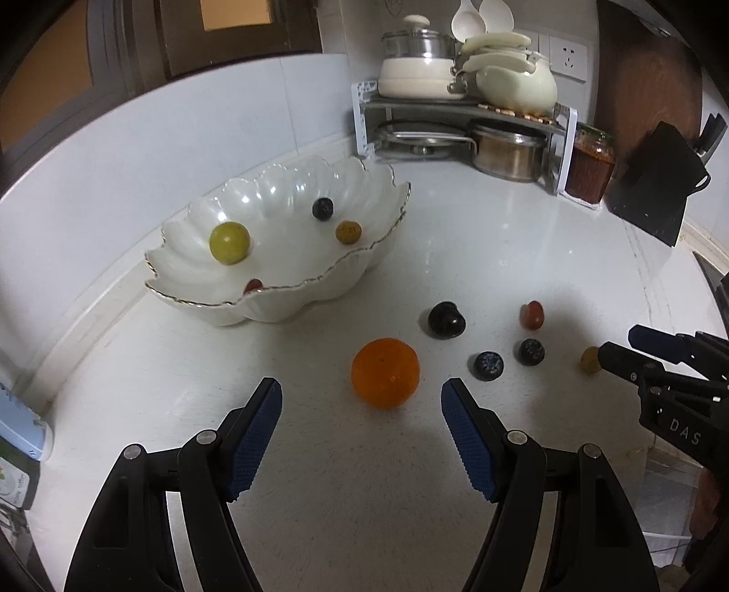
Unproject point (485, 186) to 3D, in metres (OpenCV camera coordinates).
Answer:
(0.208, -0.207, 0.406)

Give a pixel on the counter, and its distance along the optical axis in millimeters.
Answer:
[501,255], 277 millimeters

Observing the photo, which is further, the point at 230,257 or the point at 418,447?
the point at 230,257

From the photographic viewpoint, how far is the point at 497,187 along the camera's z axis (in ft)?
1.32

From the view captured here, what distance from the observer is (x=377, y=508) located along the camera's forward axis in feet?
0.44

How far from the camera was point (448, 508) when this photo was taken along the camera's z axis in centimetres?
12.9

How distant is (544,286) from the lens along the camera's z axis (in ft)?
0.79

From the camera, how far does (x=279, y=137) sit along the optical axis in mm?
401

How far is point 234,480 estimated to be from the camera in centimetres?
6.1

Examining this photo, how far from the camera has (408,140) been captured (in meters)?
0.44

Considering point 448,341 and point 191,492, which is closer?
point 191,492

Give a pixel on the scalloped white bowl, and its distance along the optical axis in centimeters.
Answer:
[283, 292], 17.2 centimeters

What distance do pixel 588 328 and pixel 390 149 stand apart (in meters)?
0.55

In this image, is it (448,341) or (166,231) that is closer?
(448,341)

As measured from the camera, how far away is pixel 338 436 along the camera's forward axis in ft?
0.56

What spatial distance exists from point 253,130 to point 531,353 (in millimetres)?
468

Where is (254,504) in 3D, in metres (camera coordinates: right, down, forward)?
(-0.068, 0.125, 0.138)

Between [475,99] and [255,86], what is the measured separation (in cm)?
38.8

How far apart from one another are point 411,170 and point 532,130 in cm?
24.7
